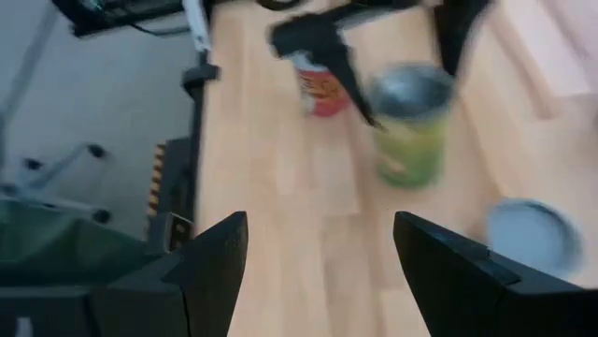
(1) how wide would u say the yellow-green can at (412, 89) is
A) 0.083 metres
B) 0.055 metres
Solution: B
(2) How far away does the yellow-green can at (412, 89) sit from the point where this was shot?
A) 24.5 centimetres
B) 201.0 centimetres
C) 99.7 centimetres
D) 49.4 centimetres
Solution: A
